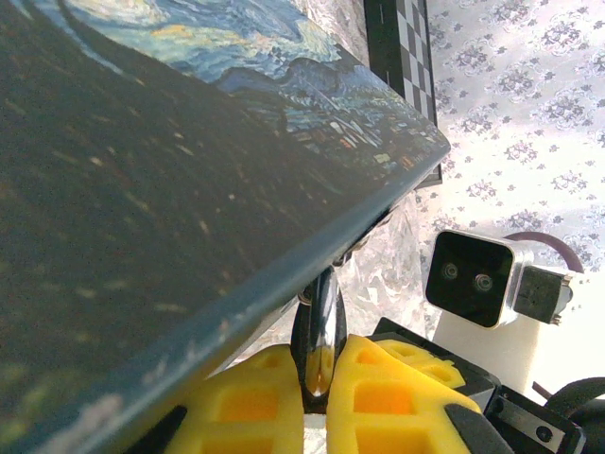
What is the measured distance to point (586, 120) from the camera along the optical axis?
57.3 cm

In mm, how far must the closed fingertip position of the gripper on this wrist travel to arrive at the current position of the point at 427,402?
36

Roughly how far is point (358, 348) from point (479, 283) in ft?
0.389

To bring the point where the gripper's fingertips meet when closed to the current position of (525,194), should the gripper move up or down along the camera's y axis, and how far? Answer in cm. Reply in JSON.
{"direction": "up", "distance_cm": 9.1}

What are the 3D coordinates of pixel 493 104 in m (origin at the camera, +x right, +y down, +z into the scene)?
(0.323, -0.212, 0.636)

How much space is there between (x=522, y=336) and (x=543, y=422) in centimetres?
3.7

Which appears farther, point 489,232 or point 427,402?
point 489,232

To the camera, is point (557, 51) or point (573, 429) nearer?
point (573, 429)

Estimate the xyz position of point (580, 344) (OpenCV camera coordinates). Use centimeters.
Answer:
(45.5, 19.5, 60.9)

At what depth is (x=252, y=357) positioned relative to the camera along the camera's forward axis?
0.082 m

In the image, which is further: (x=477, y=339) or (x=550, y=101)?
(x=550, y=101)

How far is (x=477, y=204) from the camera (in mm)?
665

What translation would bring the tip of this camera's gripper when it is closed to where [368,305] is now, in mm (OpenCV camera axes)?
(69, 55, 332)

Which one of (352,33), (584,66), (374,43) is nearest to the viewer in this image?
(352,33)

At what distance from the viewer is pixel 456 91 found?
66.2 cm

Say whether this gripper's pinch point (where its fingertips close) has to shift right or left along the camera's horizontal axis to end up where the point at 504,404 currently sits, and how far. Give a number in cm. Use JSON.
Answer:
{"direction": "right", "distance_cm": 8.8}

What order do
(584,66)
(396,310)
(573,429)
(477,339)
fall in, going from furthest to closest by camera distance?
(584,66)
(396,310)
(477,339)
(573,429)

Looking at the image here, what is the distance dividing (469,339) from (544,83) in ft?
1.912

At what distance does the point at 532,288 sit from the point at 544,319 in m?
0.014

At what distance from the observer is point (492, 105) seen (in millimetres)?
636

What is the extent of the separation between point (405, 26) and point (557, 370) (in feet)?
1.993

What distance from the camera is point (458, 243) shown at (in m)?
0.187

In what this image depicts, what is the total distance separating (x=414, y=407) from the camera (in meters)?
0.063

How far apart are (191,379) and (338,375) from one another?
32 millimetres

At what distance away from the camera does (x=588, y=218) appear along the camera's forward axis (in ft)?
1.923

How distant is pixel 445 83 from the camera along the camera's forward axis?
0.670m

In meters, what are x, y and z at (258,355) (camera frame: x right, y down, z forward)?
(-0.011, 0.029, 0.083)
